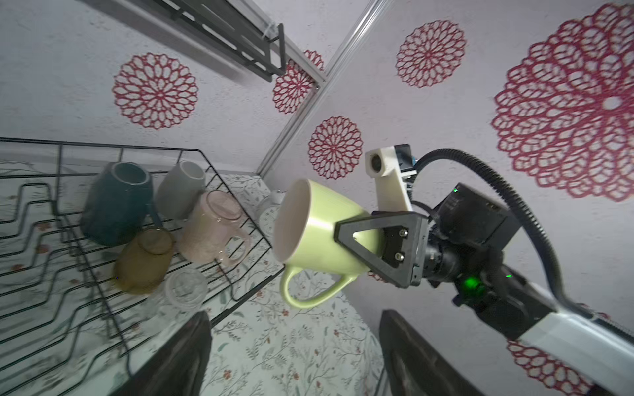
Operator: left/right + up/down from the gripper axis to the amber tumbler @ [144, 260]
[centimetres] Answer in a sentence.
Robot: The alignment correction needed for the amber tumbler @ [144, 260] in the end effector's frame is 21.7 cm to the left and 12.5 cm down.
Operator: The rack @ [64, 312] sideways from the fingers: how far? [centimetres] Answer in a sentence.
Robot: The arm's lateral step to align the jaws with the rack @ [64, 312] is 30.5 cm to the left.
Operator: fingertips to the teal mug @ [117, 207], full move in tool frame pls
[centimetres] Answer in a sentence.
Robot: Using the gripper's own axes, the move from the fingertips to the teal mug @ [117, 207] is 26.0 cm to the left, 6.7 cm down and 21.2 cm forward.
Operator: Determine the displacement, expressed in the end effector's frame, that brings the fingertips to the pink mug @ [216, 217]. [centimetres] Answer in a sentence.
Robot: The hand-frame displacement from the fingertips to the pink mug @ [216, 217] is 14.1 cm to the left, 10.9 cm down and 25.2 cm forward.
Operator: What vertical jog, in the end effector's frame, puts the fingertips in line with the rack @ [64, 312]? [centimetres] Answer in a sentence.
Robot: The up/down offset of the rack @ [64, 312] from the tool axis, in the gripper frame, is 16.7 cm down.
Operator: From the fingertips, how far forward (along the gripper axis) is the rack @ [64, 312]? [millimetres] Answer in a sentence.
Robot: Along the tool axis, the rack @ [64, 312] sits beyond the tool tip by 128 mm.
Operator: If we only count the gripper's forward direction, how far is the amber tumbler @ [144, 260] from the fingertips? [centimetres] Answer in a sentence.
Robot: Counting only the direction the gripper points, the amber tumbler @ [144, 260] is ahead of the jaw tips by 17.4 cm.
